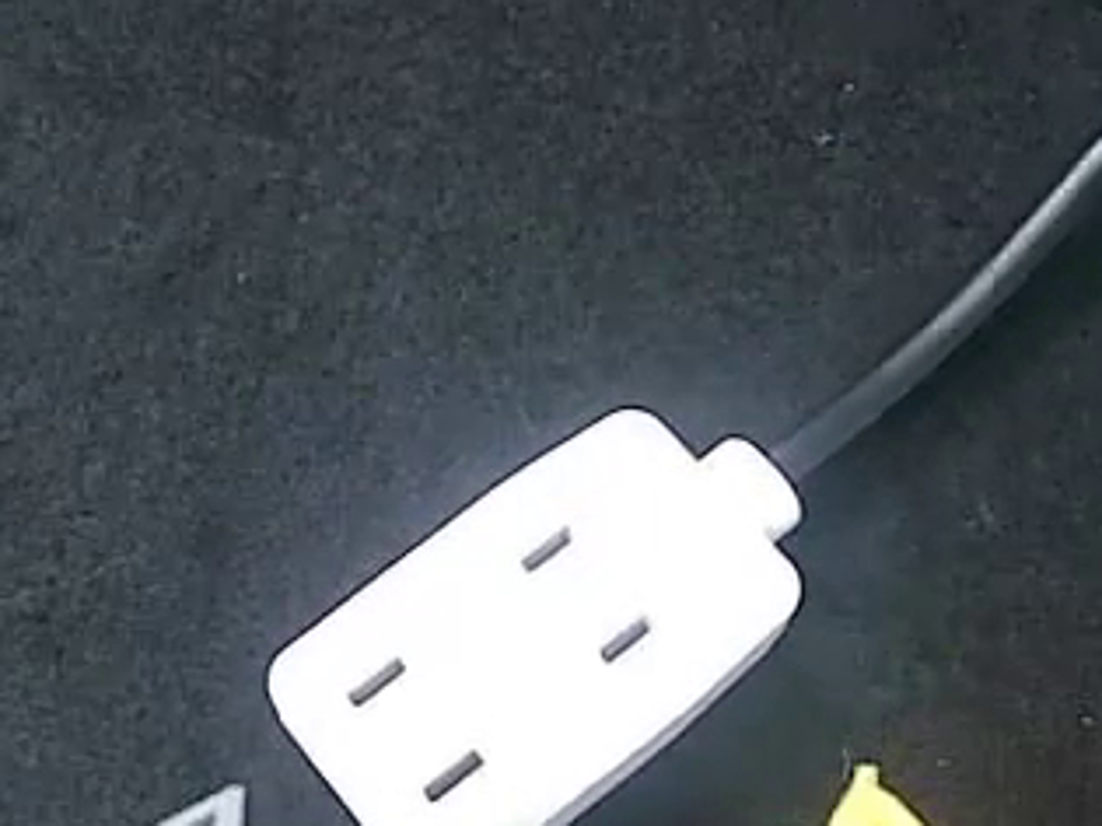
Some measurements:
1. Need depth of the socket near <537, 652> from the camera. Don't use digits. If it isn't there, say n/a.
Sixteen centimetres
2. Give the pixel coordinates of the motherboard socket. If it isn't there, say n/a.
n/a
